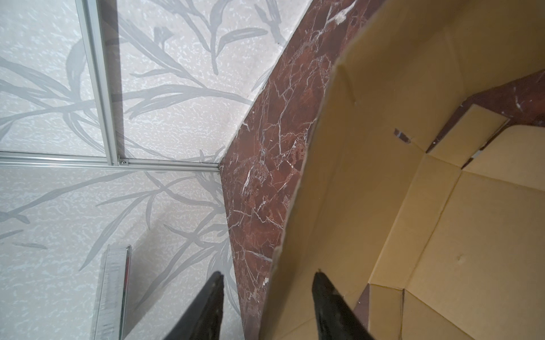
**Which is farther from the spot the photo was taken from, the spot at pixel x=445, y=319 or the spot at pixel x=160, y=62?**
spot at pixel x=160, y=62

**Now find how far the spot at pixel x=445, y=319 is from the spot at pixel x=489, y=263. [centimeters] Leave out the unit.**
6.5

**How far does the camera sit from the spot at pixel x=47, y=308 in centimeters? Leave out the unit.**
51.2

**For this image, determine the depth of the spot at pixel x=489, y=263. [centimeters] Leave out the unit.**
17.5

**Looking at this photo, what's the depth of the spot at pixel x=341, y=43 in centimeters? Leave out the unit.**
34.3

**Guess how far the spot at pixel x=347, y=20 is from the lens. [centimeters] Leave out the unit.**
33.3

